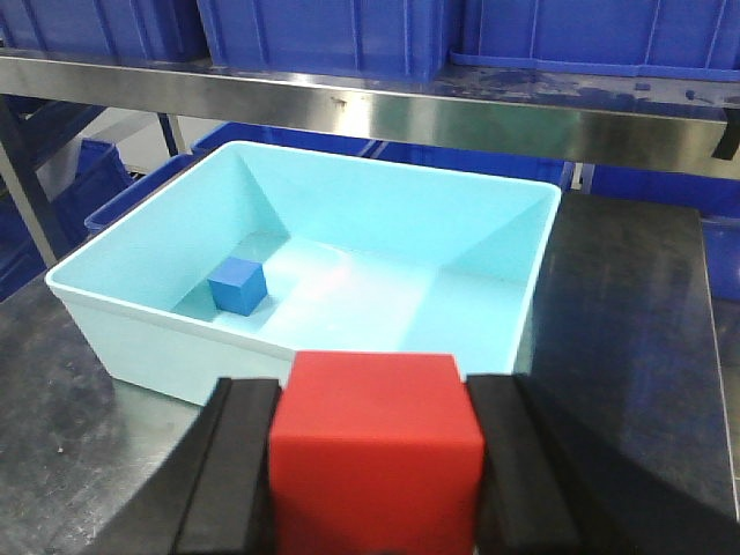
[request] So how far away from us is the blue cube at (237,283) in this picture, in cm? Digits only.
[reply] 48.0
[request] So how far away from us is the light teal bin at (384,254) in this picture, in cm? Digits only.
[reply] 56.1
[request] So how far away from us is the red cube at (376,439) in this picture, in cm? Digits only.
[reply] 8.8
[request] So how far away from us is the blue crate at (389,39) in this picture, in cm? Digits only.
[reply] 68.8
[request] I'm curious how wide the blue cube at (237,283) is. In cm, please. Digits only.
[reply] 5.3
